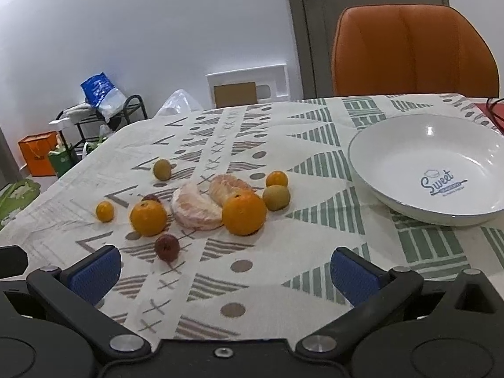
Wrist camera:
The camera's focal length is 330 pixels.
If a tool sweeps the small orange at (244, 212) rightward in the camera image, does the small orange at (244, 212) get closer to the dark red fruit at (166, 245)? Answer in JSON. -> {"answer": "no"}
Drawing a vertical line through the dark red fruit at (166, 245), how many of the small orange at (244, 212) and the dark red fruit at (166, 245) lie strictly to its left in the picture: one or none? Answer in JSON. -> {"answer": "none"}
